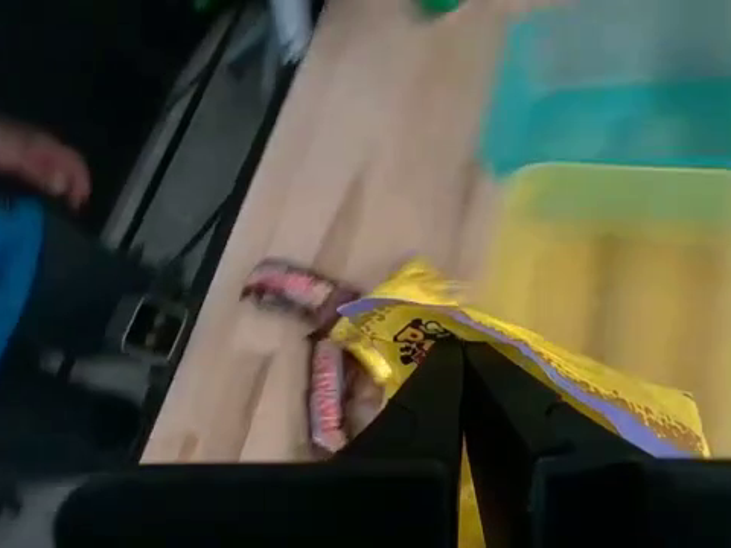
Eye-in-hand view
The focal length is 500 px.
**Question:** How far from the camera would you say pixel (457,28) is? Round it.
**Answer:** Somewhere near 44 centimeters.

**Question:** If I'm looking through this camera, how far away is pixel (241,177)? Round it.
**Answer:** Somewhere near 49 centimeters.

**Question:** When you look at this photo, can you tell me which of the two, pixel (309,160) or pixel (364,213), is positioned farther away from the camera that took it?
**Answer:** Pixel (309,160) is further.

